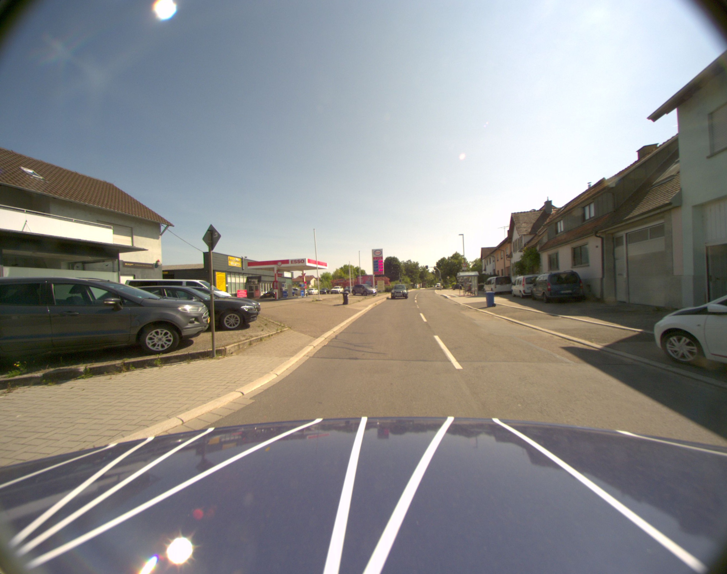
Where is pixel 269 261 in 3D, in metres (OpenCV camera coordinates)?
(-11.66, -3.51, 31.14)

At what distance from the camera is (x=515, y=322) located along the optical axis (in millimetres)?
9379

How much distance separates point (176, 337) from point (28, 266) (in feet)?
57.1

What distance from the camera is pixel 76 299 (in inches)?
217

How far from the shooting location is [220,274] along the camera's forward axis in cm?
3231

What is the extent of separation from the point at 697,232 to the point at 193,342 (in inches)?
607

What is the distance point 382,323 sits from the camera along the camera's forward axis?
10162 mm

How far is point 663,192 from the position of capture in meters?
9.75

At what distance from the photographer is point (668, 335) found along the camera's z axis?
4.57 m

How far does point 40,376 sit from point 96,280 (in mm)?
10710

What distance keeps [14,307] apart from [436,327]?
1014cm

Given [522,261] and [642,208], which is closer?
[642,208]

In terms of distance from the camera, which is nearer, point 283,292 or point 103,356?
point 103,356

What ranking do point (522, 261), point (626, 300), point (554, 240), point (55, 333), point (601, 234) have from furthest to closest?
point (522, 261) > point (554, 240) > point (601, 234) > point (626, 300) > point (55, 333)

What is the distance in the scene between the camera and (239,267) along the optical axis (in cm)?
3624

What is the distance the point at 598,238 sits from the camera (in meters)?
13.9

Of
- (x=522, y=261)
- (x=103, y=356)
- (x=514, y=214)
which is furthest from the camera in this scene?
(x=514, y=214)

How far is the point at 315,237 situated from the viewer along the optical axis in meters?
25.2

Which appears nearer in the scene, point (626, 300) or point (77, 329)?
point (77, 329)

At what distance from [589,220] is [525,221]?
548 inches

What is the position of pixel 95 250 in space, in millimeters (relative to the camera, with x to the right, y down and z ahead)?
(-12898, -1869, 12212)

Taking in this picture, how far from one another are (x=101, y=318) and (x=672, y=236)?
1698 cm

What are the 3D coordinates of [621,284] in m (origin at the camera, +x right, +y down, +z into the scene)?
(12.89, -0.26, 12.83)
